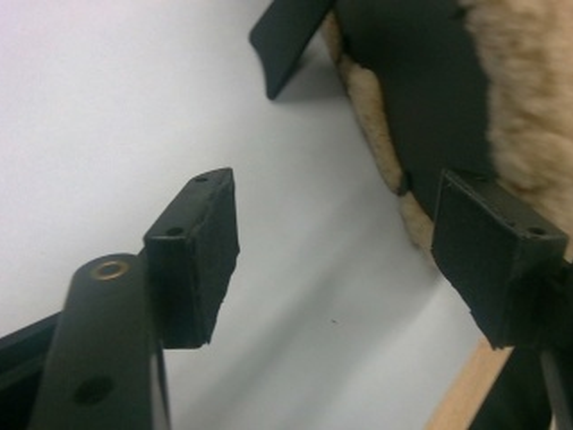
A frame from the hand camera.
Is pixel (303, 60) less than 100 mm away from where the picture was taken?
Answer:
no
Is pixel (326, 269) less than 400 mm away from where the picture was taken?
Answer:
yes
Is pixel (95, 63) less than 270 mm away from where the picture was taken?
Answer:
yes
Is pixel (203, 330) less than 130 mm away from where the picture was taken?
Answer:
yes
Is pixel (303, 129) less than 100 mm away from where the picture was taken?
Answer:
no
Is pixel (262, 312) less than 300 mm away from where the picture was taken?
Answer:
yes
